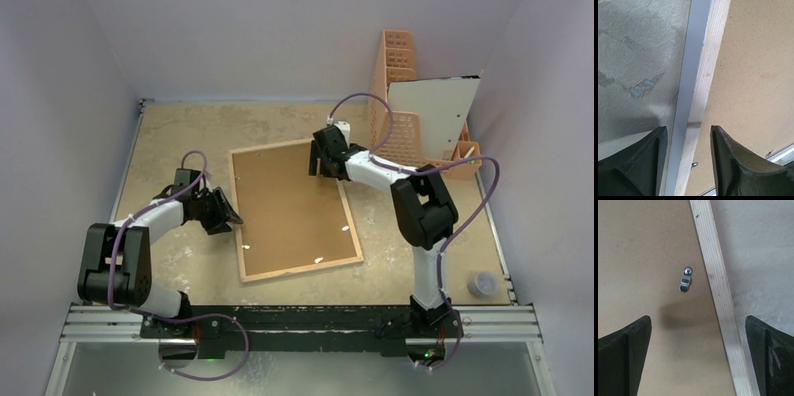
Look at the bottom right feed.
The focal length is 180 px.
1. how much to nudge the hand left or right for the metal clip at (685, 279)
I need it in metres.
0.011 metres left
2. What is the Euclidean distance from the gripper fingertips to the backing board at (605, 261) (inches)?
4.1 inches
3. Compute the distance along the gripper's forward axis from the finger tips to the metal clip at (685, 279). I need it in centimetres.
3.7 centimetres
